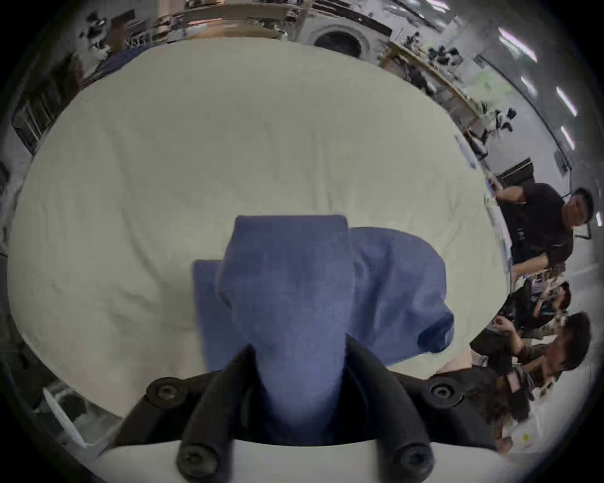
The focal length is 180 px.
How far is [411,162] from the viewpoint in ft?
1.044

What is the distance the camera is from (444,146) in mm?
432
